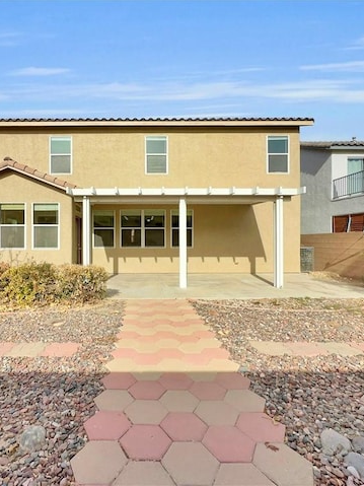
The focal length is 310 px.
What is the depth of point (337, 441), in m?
2.514
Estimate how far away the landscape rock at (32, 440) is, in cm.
253.1
